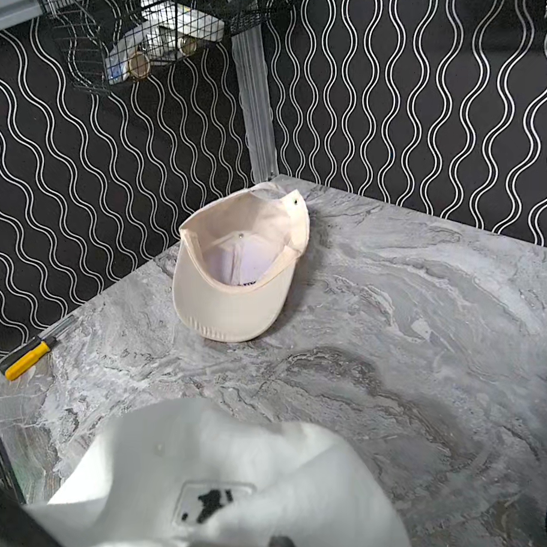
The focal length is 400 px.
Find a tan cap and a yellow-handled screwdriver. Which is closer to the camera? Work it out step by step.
Tan cap: at (245, 236), depth ≈ 74.5 cm
Yellow-handled screwdriver: at (17, 364), depth ≈ 64.5 cm
Comparison: 64.5 < 74.5
Answer: yellow-handled screwdriver
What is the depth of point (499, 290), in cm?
54.3
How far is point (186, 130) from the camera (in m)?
0.823
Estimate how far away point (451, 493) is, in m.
0.380
